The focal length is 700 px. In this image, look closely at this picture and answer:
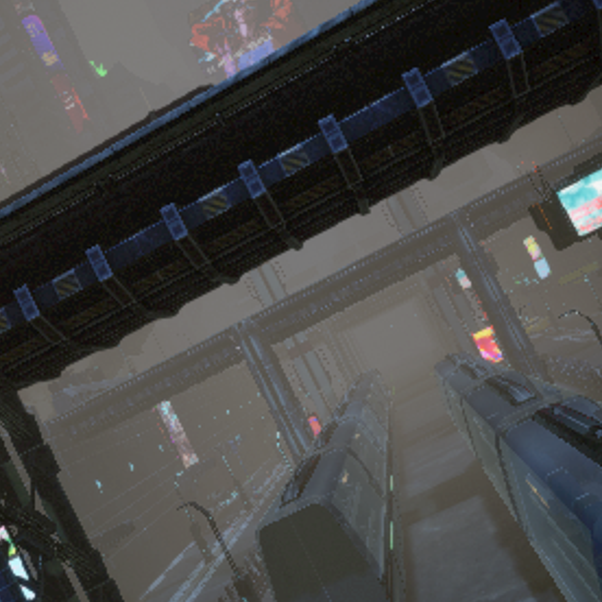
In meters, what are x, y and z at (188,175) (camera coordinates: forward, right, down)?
(10.51, -1.69, -1.83)

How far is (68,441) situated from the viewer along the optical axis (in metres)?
42.0

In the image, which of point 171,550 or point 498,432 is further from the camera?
point 171,550

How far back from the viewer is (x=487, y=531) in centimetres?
2767

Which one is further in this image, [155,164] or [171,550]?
[171,550]

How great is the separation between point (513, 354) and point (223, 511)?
31188 mm

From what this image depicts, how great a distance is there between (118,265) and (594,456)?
7.79 m

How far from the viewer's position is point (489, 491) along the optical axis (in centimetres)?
3266

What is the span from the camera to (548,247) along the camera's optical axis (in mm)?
76806

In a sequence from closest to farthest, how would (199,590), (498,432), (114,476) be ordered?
1. (498,432)
2. (199,590)
3. (114,476)

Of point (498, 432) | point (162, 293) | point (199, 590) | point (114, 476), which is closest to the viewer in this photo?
point (162, 293)

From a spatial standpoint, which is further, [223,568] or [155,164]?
[223,568]

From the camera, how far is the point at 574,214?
61.0 ft

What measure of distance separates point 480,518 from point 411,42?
24220mm

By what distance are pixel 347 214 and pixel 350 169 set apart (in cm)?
186

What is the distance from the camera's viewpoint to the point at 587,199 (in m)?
18.4

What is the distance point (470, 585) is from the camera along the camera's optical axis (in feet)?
76.5

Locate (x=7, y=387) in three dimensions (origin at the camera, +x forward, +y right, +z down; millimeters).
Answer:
(11750, -5047, 1507)

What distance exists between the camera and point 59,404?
155 ft

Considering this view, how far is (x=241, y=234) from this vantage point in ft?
35.6

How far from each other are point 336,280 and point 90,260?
29.8 metres

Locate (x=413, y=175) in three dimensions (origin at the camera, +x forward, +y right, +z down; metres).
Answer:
(11.78, 1.83, -2.03)

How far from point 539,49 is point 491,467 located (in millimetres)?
16792
